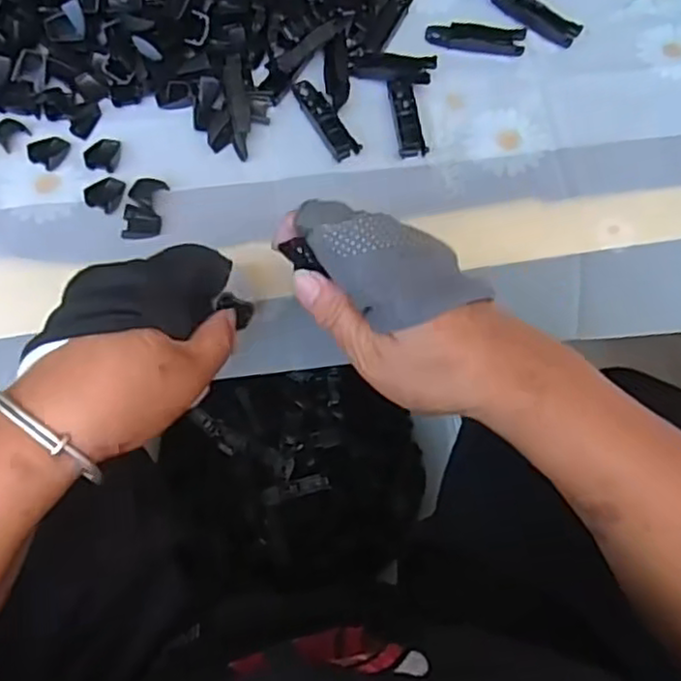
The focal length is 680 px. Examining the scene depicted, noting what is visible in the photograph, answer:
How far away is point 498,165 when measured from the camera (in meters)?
0.424

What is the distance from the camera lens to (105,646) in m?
0.409

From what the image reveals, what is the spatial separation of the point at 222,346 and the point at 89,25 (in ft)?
0.824

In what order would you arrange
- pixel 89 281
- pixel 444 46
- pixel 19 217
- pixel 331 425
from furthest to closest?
1. pixel 331 425
2. pixel 444 46
3. pixel 19 217
4. pixel 89 281

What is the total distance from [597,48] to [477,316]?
257 mm

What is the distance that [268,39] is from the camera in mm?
422

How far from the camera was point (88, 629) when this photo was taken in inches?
16.19

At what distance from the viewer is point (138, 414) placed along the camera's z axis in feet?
0.941

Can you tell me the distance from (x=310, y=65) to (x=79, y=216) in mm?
179

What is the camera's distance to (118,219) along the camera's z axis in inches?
15.94

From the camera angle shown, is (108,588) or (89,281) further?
(108,588)

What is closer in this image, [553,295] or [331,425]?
[553,295]

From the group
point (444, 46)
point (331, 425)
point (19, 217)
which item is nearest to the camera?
point (19, 217)

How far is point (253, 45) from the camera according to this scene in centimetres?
43.3

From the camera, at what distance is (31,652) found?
1.267ft

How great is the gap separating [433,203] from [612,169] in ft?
0.380

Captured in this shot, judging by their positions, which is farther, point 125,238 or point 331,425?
point 331,425

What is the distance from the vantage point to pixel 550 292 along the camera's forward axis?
419 mm

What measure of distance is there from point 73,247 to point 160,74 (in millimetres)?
126

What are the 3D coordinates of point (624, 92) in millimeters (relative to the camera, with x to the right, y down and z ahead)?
(186, -164, 441)

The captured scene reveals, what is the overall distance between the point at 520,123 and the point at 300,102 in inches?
5.62

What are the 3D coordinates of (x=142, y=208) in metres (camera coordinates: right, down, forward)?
(-0.122, -0.082, 0.409)

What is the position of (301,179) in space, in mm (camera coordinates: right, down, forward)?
(-25, -102, 419)
